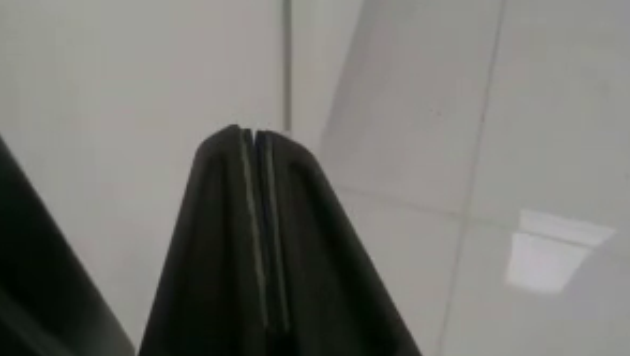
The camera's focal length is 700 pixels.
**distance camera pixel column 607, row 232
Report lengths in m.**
0.818 meters from the camera.

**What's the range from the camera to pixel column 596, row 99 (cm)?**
It's 92.0 centimeters away.

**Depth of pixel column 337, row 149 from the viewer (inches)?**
I'd say 34.4 inches.

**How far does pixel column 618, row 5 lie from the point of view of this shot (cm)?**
100.8 centimeters or so.

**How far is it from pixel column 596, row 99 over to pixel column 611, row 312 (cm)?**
My estimate is 28.0 centimeters.

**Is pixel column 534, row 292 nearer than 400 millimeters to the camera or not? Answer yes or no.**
No.

